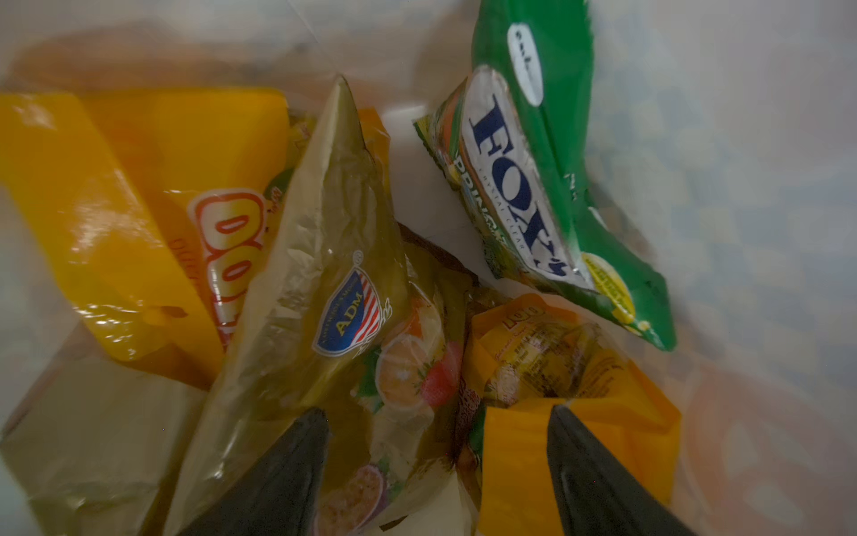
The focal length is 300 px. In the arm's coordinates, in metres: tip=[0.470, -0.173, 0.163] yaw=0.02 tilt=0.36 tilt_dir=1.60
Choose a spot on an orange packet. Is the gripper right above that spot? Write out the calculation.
Orange packet: pixel (630, 440)
Spot straight below the gripper: (431, 343)
Offset right in the image ≈ 0.068 m
Offset up in the image ≈ -0.009 m
Image right, in the arm's axes = (cos(yaw), sin(yaw)) = (cos(0.02), sin(0.02)) = (1.000, 0.020)
Image up, in the arm's axes = (-sin(yaw), cos(yaw)) = (-0.020, 1.000)
Move = offset right × image right + offset up × image up = 0.068 × (1.000, 0.020) + (-0.009) × (-0.020, 1.000) = (0.068, -0.008) m
New position = tip + move = (0.470, -0.173) + (0.068, -0.008) = (0.538, -0.181) m
Length of the move = √(0.068² + (-0.008)²) = 0.068 m
Lined up (within 0.02 m)? 0.068 ≥ 0.02, so no
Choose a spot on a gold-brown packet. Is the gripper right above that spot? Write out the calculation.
Gold-brown packet: pixel (324, 260)
Spot straight below the gripper: (431, 343)
Offset right in the image ≈ -0.034 m
Offset up in the image ≈ 0.049 m
Image right, in the arm's axes = (cos(yaw), sin(yaw)) = (cos(0.02), sin(0.02)) = (1.000, 0.020)
Image up, in the arm's axes = (-sin(yaw), cos(yaw)) = (-0.020, 1.000)
Move = offset right × image right + offset up × image up = -0.034 × (1.000, 0.020) + 0.049 × (-0.020, 1.000) = (-0.035, 0.048) m
New position = tip + move = (0.470, -0.173) + (-0.035, 0.048) = (0.435, -0.125) m
Length of the move = √((-0.035)² + 0.048²) = 0.059 m
Lined up (within 0.02 m)? 0.059 ≥ 0.02, so no
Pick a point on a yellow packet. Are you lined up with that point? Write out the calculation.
Yellow packet: pixel (139, 208)
Spot straight below the gripper: (431, 343)
Offset right in the image ≈ -0.080 m
Offset up in the image ≈ 0.064 m
Image right, in the arm's axes = (cos(yaw), sin(yaw)) = (cos(0.02), sin(0.02)) = (1.000, 0.020)
Image up, in the arm's axes = (-sin(yaw), cos(yaw)) = (-0.020, 1.000)
Move = offset right × image right + offset up × image up = -0.080 × (1.000, 0.020) + 0.064 × (-0.020, 1.000) = (-0.081, 0.062) m
New position = tip + move = (0.470, -0.173) + (-0.081, 0.062) = (0.389, -0.111) m
Length of the move = √((-0.081)² + 0.062²) = 0.102 m
Lined up (within 0.02 m)? 0.102 ≥ 0.02, so no
